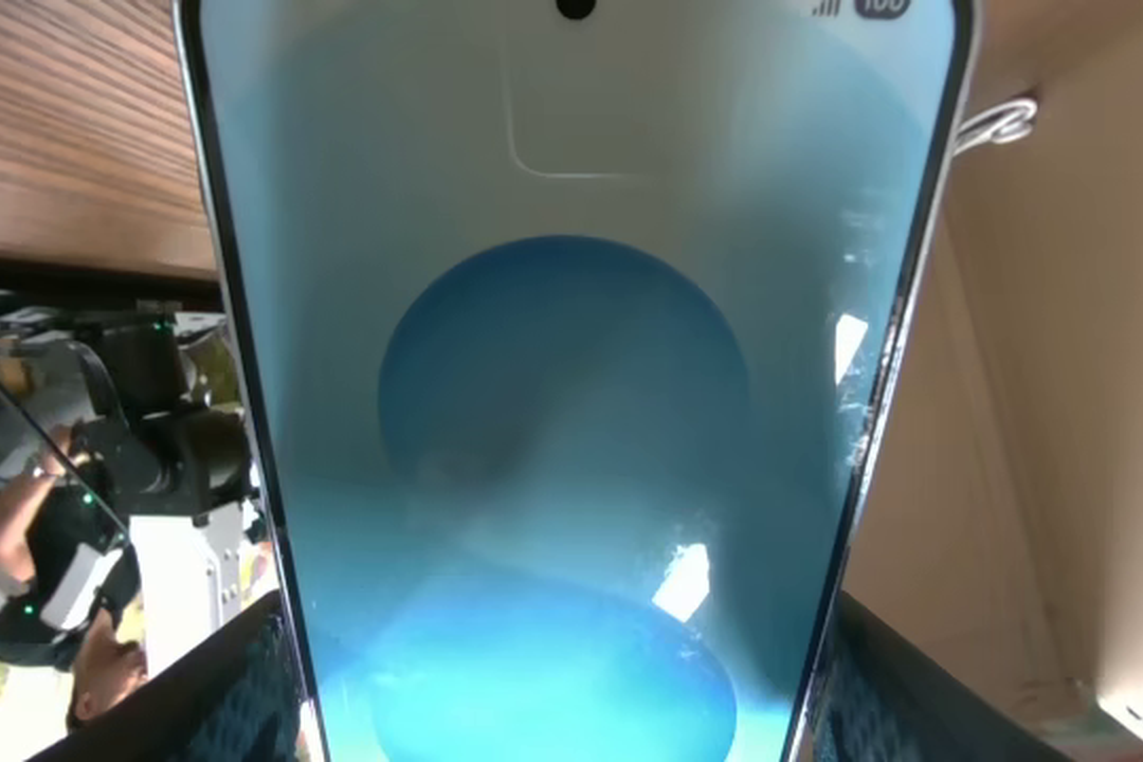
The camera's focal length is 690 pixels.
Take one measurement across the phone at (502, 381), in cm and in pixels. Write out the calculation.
Physical size: about 6.9 cm
Edges: (244, 381), (892, 381)
Size in the image = 892 - 244 = 648 px
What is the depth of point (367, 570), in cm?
8.2
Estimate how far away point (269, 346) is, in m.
0.07
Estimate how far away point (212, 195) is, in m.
0.07
